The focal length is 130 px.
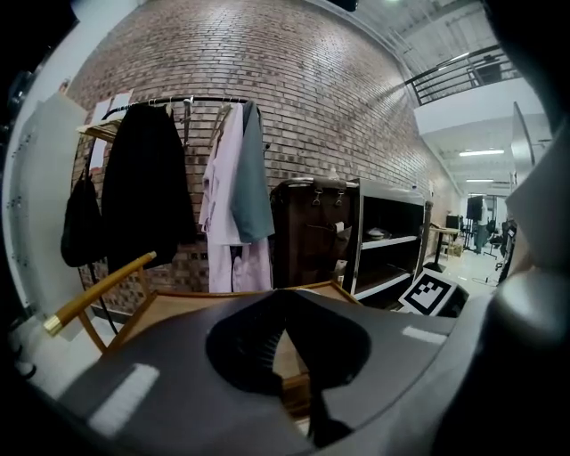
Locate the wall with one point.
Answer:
[294, 98]

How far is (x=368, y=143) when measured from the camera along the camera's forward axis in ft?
3.663

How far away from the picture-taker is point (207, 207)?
2.249 feet

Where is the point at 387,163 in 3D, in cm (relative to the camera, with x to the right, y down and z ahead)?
(119.1, -73.0, 124.7)

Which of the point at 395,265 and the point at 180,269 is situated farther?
the point at 395,265

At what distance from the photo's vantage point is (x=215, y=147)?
63.9cm

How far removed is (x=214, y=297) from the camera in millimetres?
368

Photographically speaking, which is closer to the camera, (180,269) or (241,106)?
(241,106)

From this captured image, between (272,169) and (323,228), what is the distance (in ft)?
1.905

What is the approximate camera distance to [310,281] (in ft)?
1.807

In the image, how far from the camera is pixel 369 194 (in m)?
0.543

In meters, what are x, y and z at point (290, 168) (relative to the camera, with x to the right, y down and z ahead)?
(0.042, -0.402, 0.892)

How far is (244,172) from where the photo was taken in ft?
1.205

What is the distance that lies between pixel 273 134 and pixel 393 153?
1.515 m

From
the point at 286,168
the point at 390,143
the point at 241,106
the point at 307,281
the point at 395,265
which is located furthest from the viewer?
the point at 390,143

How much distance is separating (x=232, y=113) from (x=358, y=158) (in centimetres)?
115.0

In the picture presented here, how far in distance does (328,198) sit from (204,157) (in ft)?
2.486

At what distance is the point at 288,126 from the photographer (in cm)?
84.3
